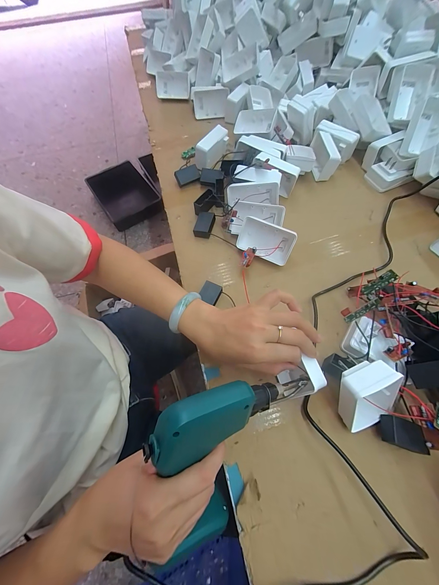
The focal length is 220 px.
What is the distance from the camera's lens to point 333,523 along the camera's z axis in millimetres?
241

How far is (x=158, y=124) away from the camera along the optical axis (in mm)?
583

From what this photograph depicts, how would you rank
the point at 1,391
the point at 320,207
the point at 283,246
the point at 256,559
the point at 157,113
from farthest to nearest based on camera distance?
the point at 157,113
the point at 320,207
the point at 283,246
the point at 256,559
the point at 1,391

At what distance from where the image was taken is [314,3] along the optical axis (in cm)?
55.4

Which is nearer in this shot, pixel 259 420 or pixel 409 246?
pixel 259 420

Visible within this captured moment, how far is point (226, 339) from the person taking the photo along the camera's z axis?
0.803 ft

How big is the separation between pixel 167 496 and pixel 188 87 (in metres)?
0.83

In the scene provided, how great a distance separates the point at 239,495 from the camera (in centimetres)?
25.2

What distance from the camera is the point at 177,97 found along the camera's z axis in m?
0.62

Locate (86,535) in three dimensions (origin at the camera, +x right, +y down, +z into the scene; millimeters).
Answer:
(-114, 208, 192)

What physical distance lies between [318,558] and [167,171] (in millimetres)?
643

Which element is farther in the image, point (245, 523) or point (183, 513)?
point (245, 523)

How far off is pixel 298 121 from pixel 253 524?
684 mm

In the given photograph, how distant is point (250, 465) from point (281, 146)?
53.2 cm

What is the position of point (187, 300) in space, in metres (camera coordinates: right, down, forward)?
(-0.041, 0.011, 0.288)

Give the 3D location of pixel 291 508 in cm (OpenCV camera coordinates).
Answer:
(8.0, 23.9, 24.8)

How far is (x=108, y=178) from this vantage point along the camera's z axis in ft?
4.99

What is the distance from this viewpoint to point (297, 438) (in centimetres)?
27.5

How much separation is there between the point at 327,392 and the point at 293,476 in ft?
0.35

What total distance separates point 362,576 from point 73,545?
0.28 m

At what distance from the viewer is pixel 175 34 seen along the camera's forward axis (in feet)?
2.19

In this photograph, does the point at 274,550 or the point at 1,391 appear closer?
the point at 1,391

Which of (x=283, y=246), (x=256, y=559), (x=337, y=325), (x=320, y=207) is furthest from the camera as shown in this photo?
(x=320, y=207)
